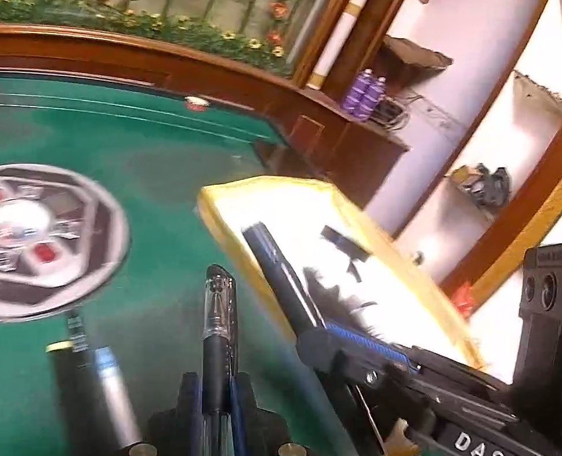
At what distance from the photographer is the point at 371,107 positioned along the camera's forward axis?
57.13 inches

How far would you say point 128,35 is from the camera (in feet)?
3.450

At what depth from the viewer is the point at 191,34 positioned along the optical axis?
3.857 feet

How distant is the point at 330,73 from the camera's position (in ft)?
5.203

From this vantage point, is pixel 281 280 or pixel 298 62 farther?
pixel 298 62

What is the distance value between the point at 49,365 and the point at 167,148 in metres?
0.334

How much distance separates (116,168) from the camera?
0.356 m

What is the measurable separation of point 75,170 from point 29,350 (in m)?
0.216

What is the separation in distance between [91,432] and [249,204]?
0.254 m

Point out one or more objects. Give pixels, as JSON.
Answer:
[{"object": "clear pen", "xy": [216, 446]}]

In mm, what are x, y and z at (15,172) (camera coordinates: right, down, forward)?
(-253, -67, 277)

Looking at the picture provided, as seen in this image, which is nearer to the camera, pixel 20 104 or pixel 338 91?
pixel 20 104

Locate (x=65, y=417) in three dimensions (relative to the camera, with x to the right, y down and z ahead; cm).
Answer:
(-11.6, 10.2, 14.8)

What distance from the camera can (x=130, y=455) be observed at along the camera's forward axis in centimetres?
6.6

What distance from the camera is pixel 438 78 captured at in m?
1.514

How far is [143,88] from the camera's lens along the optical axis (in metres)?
0.582

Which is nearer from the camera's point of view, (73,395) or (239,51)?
(73,395)

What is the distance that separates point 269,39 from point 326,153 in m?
0.541
